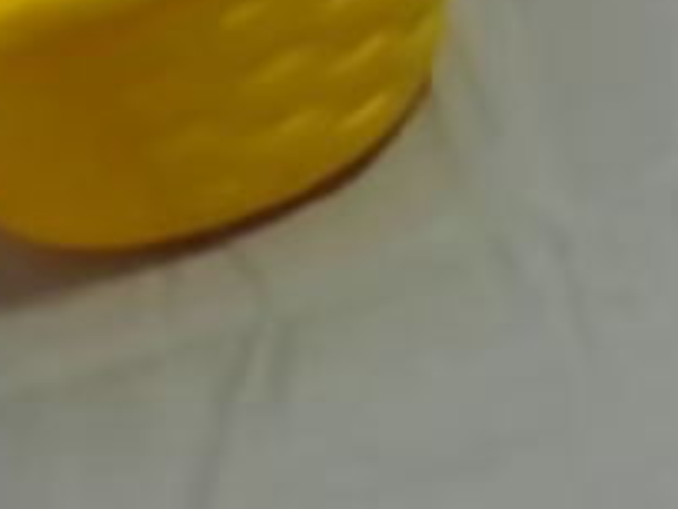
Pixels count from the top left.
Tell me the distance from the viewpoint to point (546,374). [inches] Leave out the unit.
12.4

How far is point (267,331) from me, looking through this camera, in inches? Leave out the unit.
13.4

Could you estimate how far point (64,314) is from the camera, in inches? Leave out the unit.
14.0

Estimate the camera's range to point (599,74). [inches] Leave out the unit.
14.5

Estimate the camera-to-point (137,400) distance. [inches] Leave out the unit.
13.2

